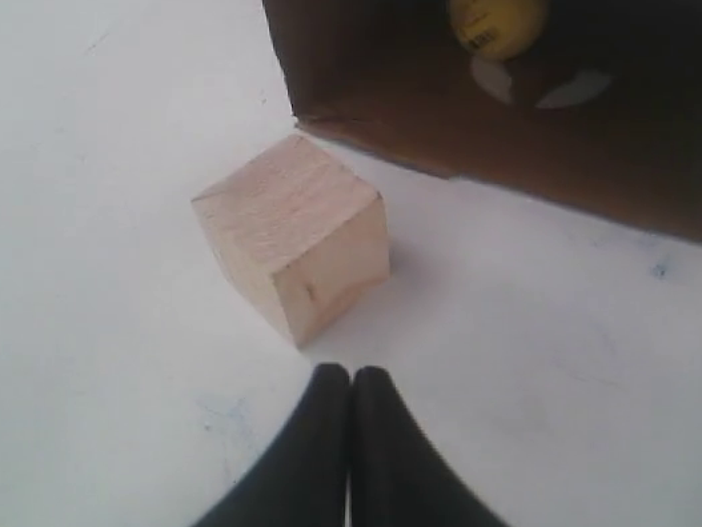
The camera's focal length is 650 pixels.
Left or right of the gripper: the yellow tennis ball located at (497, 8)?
right

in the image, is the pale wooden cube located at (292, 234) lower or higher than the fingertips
higher

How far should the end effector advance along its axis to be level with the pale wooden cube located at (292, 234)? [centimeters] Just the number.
15.5

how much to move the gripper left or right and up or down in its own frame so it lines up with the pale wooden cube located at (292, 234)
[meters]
left: 0.022, down: 0.020

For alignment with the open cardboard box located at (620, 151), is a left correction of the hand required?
nope

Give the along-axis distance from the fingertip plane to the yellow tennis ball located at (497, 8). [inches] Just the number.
12.6

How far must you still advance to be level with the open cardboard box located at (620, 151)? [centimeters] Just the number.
25.0

